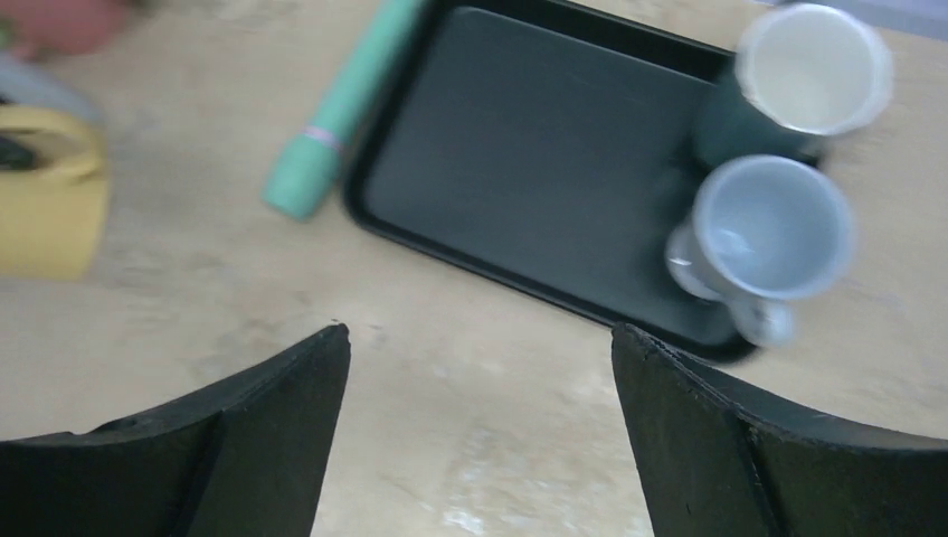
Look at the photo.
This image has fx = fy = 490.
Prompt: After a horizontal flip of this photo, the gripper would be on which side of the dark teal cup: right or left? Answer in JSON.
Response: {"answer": "right"}

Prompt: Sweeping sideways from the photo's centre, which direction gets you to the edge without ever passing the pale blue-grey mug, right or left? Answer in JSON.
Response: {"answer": "left"}

